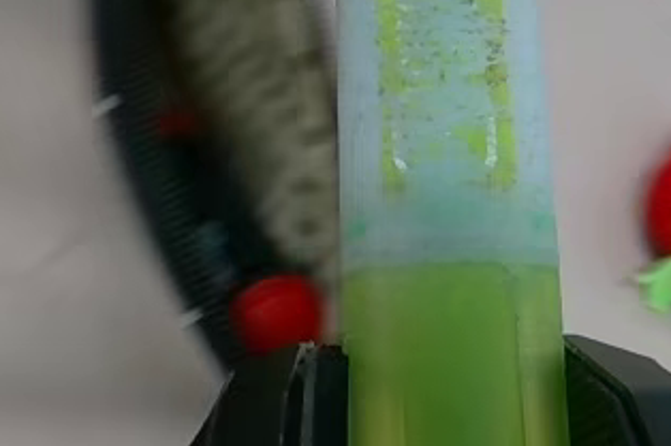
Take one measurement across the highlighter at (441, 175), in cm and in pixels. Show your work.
Actual size ≈ 2.4 cm
Edge pixels: (343, 181), (550, 170)
Size in pixels = √((550 − 343)² + (181 − 170)²) = 207 px
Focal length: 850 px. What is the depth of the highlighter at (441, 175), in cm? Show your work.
Depth = focal length × actual size ÷ size in pixels = 850 × 2.4 ÷ 207 = 9.9 cm
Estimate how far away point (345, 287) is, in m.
0.094
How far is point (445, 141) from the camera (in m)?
0.096
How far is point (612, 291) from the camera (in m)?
0.373
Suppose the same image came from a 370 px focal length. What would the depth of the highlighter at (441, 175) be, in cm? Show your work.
Depth = focal length × actual size ÷ size in pixels = 370 × 2.4 ÷ 207 = 4.3 cm
